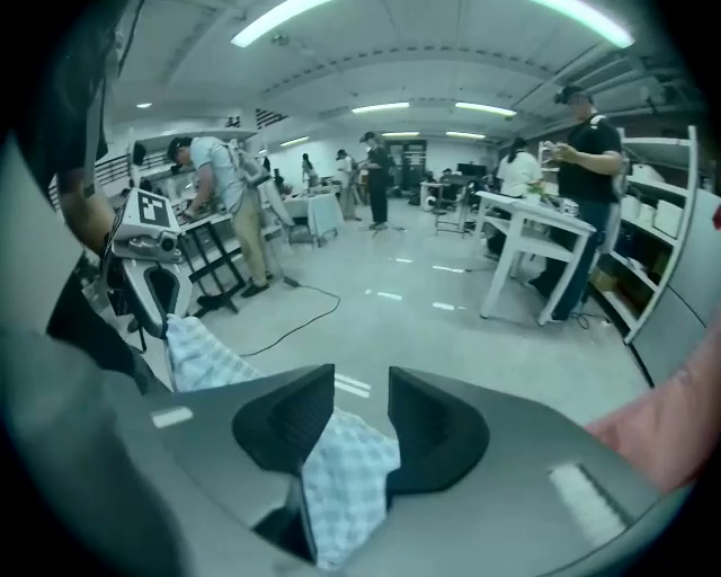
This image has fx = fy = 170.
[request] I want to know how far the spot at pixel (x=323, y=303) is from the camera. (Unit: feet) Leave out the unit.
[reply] 4
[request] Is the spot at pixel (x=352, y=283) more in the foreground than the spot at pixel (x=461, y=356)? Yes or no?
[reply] no
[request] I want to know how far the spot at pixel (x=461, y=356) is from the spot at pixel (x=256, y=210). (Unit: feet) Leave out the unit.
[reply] 6
